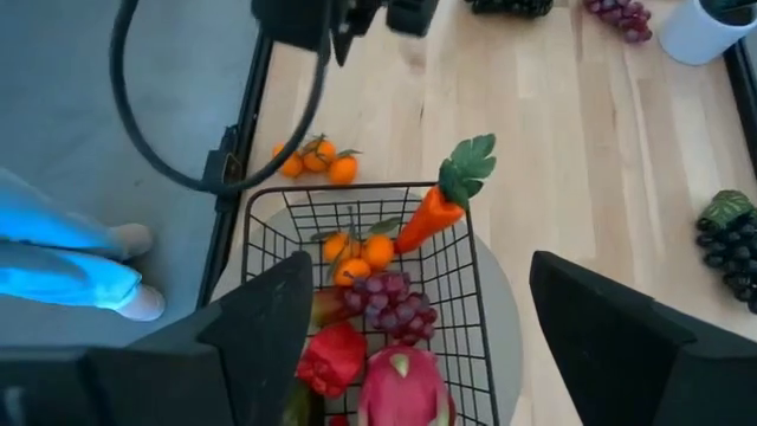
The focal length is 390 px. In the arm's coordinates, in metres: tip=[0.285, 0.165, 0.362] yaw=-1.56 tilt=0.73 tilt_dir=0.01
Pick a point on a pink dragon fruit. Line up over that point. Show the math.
Pink dragon fruit: at (406, 400)
Going straight down, the gripper lands at: (386, 343)
Offset right in the image ≈ 0.015 m
Offset up in the image ≈ -0.053 m
Image right, in the arm's axes = (cos(yaw), sin(yaw)) = (cos(-1.56), sin(-1.56)) = (0.011, -1.000)
Image up, in the arm's axes = (-sin(yaw), cos(yaw)) = (1.000, 0.011)
Move = offset right × image right + offset up × image up = 0.015 × (0.011, -1.000) + (-0.053) × (1.000, 0.011) = (-0.053, -0.016) m
New position = tip + move = (0.285, 0.165) + (-0.053, -0.016) = (0.232, 0.149) m
Length of the move = √((-0.053)² + (-0.016)²) = 0.055 m
Lined up to begin with (within 0.02 m)? 0.055 ≥ 0.02, so no
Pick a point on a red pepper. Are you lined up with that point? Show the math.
Red pepper: at (329, 366)
Going straight down, the gripper lands at: (386, 343)
Offset right in the image ≈ -0.057 m
Offset up in the image ≈ -0.024 m
Image right, in the arm's axes = (cos(yaw), sin(yaw)) = (cos(-1.56), sin(-1.56)) = (0.011, -1.000)
Image up, in the arm's axes = (-sin(yaw), cos(yaw)) = (1.000, 0.011)
Move = offset right × image right + offset up × image up = -0.057 × (0.011, -1.000) + (-0.024) × (1.000, 0.011) = (-0.025, 0.057) m
New position = tip + move = (0.285, 0.165) + (-0.025, 0.057) = (0.260, 0.222) m
Length of the move = √((-0.025)² + 0.057²) = 0.062 m
Lined up (within 0.02 m)? 0.062 ≥ 0.02, so no
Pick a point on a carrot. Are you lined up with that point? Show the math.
Carrot: at (468, 165)
Going straight down, the gripper lands at: (386, 343)
Offset right in the image ≈ 0.074 m
Offset up in the image ≈ 0.148 m
Image right, in the arm's axes = (cos(yaw), sin(yaw)) = (cos(-1.56), sin(-1.56)) = (0.011, -1.000)
Image up, in the arm's axes = (-sin(yaw), cos(yaw)) = (1.000, 0.011)
Move = offset right × image right + offset up × image up = 0.074 × (0.011, -1.000) + 0.148 × (1.000, 0.011) = (0.149, -0.072) m
New position = tip + move = (0.285, 0.165) + (0.149, -0.072) = (0.434, 0.093) m
Length of the move = √(0.149² + (-0.072)²) = 0.165 m
Lined up (within 0.02 m)? 0.165 ≥ 0.02, so no
